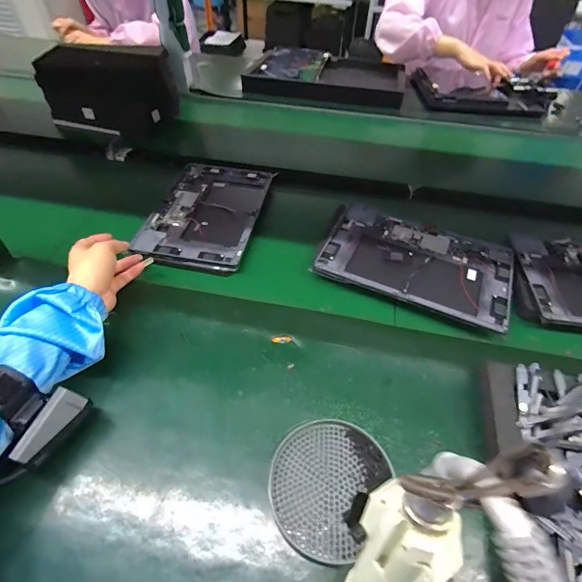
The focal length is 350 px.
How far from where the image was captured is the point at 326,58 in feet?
3.482

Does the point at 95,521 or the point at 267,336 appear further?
the point at 267,336

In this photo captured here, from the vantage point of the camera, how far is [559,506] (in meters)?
0.308

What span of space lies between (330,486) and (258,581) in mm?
93

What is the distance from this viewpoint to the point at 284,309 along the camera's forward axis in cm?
47.0

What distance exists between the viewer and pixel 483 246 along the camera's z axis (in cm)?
53.1

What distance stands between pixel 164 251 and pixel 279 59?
826mm

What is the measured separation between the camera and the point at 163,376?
404 mm

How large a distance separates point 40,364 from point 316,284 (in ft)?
1.076

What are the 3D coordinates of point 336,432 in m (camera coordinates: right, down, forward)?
(0.047, 0.143, 0.358)

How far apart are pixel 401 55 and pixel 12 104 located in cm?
102.8

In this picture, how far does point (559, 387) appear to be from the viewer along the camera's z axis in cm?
37.1

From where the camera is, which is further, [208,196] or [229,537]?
[208,196]

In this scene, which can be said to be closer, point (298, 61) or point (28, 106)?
point (28, 106)

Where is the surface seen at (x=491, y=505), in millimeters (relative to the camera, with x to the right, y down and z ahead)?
(57, 61, 101)

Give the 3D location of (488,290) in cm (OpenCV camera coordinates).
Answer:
(26.7, -0.1, 48.0)

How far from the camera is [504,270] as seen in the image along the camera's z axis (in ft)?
1.636

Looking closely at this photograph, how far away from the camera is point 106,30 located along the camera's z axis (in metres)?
1.244

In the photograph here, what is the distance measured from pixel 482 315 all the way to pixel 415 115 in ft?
2.286

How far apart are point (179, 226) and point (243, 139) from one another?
44.0cm

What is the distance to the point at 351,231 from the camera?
1.792ft

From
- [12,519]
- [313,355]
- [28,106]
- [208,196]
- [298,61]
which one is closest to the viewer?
[12,519]

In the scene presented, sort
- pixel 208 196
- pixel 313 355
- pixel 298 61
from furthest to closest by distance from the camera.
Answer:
1. pixel 298 61
2. pixel 208 196
3. pixel 313 355
